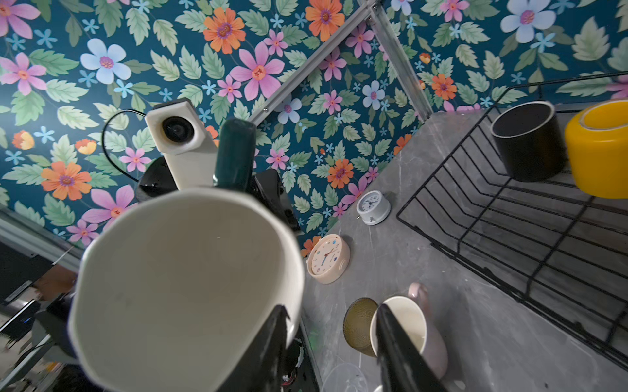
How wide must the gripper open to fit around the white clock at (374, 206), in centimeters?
8.0 cm
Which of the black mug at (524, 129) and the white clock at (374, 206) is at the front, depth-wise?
The black mug
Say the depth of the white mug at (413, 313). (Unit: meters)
0.314 m
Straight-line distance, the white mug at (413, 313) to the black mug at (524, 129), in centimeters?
30.8 cm
